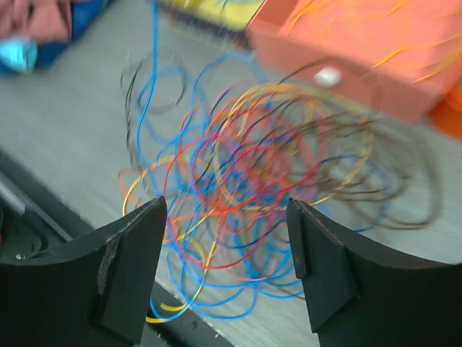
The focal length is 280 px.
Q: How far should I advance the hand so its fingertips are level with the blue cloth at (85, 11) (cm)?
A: 37.3
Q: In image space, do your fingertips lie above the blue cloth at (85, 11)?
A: no
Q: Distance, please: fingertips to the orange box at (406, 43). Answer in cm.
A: 27.9
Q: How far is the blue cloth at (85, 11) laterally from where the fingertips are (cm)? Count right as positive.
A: -21.9
